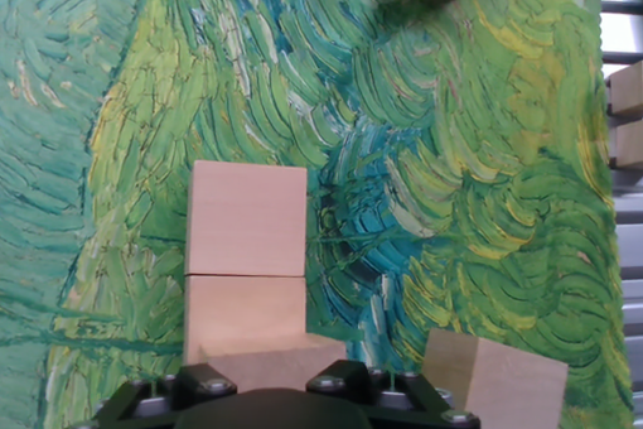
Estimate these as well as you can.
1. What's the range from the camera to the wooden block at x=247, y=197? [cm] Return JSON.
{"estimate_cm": 29.6}
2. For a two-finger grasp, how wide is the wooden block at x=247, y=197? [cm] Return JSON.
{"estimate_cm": 6.1}
